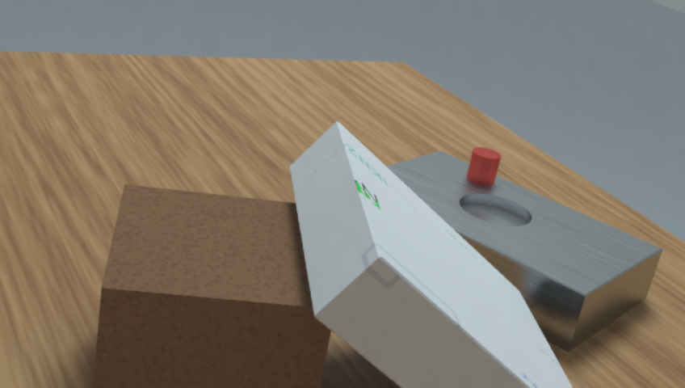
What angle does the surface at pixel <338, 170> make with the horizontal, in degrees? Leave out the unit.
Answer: 54
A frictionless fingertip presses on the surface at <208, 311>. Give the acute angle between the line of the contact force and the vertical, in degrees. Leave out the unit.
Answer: 90
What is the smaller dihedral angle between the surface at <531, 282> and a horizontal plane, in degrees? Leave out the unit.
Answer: 90
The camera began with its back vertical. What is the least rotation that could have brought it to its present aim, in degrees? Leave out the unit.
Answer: 23
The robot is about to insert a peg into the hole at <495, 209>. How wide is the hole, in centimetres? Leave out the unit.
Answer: 3
